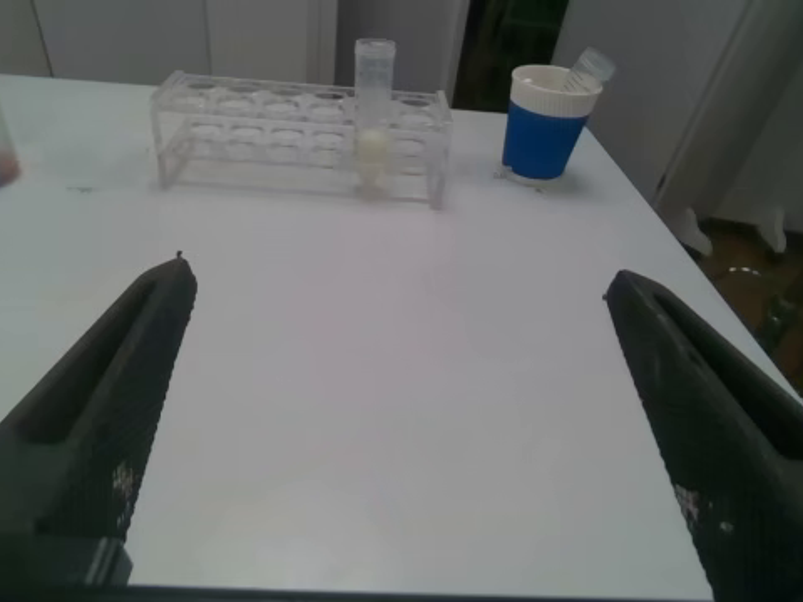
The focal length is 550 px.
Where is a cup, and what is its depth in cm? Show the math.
Pixel: (551, 109)
Opposite edges: (545, 180), (558, 67)
Span in pixels = sqrt((558 - 545)**2 + (180 - 67)**2) = 114 px
Actual span ~ 10.2 cm
Depth = focal length * actual span / span in pixels = 550 * 10.2 / 114 = 49.2 cm
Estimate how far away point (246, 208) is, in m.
0.439
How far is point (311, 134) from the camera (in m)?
0.452
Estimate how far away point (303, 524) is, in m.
0.236
